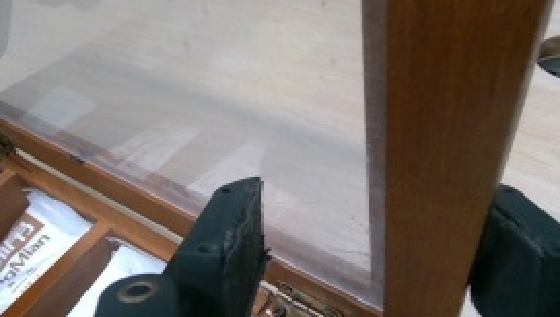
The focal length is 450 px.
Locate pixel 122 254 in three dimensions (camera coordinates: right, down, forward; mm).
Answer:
(-58, 36, 170)

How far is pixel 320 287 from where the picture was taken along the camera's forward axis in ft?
0.410

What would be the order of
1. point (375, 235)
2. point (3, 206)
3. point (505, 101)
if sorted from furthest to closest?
point (3, 206) → point (375, 235) → point (505, 101)

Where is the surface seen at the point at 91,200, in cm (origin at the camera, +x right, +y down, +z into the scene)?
(-7.4, 1.7, 18.4)

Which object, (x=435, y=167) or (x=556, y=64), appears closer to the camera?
(x=435, y=167)

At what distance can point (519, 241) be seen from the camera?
0.072m

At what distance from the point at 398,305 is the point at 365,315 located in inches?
0.90

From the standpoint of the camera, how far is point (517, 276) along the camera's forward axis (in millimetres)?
72

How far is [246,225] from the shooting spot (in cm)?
8.3

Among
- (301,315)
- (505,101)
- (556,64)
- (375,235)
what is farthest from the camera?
(556,64)

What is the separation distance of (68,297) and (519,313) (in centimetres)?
15.1

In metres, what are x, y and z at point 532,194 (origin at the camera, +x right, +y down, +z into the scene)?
(0.124, 0.018, 0.208)

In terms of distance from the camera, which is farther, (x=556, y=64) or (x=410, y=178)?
(x=556, y=64)

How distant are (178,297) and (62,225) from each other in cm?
14.8

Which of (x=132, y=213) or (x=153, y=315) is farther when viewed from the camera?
(x=132, y=213)

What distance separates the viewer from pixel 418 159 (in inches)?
2.61

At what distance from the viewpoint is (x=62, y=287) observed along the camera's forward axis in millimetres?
163

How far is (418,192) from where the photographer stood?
7.1cm

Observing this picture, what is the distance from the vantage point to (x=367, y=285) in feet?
0.333

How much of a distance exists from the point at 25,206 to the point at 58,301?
66 mm

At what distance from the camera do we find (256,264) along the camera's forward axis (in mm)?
89

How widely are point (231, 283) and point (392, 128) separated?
0.118 ft

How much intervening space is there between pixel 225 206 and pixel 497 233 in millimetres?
51
